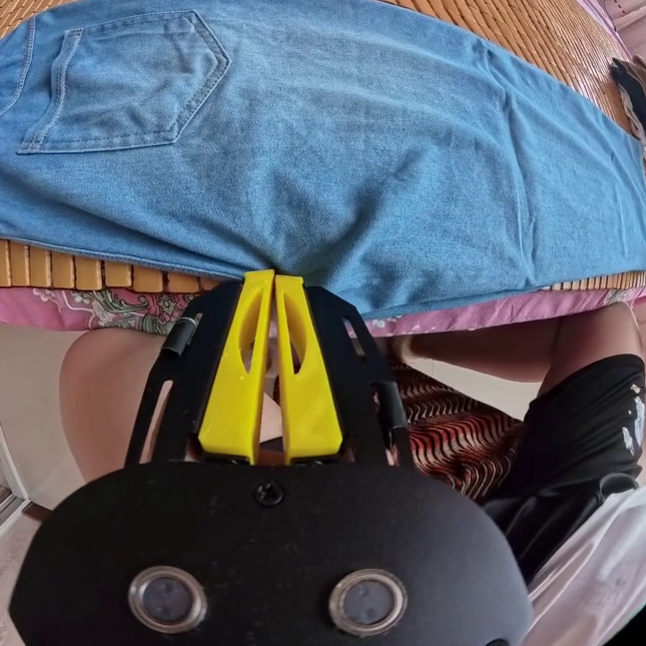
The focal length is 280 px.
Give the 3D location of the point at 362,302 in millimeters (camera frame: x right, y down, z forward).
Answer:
(26, -13, 187)

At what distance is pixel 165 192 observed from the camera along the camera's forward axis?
129 millimetres

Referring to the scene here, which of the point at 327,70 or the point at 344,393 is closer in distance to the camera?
the point at 344,393

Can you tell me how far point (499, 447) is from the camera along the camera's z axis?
321mm

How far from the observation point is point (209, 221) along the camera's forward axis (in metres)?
0.140

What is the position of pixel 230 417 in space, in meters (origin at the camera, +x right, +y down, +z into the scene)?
(-0.023, 0.025, 0.069)

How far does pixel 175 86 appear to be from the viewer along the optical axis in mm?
114

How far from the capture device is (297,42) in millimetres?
133

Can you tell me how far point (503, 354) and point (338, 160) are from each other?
19.93 inches

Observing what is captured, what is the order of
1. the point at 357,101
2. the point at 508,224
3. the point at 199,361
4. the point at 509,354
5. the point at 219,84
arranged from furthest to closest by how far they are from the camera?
the point at 509,354 → the point at 508,224 → the point at 357,101 → the point at 219,84 → the point at 199,361

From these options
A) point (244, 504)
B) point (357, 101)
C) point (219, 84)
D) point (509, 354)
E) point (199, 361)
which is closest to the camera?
point (244, 504)

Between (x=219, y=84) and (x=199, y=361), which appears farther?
(x=219, y=84)

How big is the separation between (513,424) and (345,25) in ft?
1.667

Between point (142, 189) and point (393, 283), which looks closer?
point (142, 189)

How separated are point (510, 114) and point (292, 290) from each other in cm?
26.4

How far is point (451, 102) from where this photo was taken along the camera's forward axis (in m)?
0.167

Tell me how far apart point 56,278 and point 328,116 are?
21.7 centimetres

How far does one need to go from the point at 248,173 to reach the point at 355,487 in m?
0.149

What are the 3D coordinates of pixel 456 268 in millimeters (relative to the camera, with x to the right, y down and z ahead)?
(93, -34, 184)

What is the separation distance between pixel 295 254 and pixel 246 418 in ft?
0.368

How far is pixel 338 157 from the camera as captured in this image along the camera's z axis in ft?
0.496

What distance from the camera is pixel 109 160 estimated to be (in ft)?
0.375

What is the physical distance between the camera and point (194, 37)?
10.8cm
